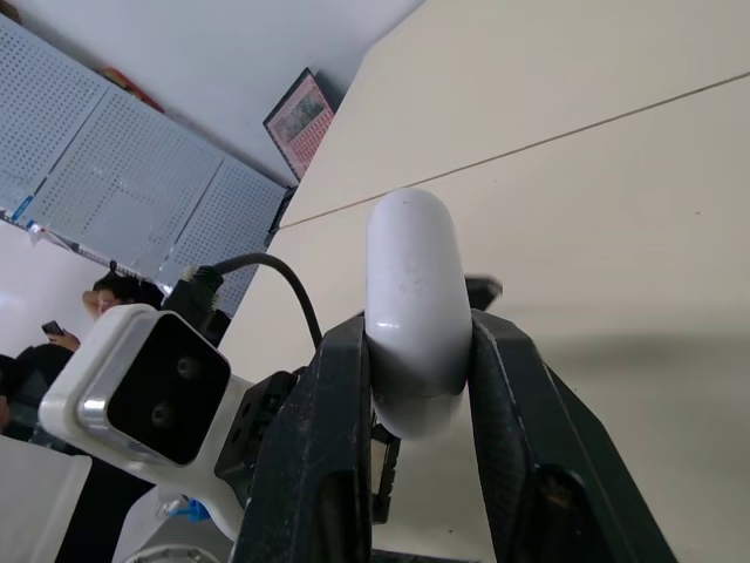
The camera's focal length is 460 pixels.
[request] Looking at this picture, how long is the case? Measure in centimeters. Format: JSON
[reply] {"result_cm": 5}
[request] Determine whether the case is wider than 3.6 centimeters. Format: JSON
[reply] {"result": false}
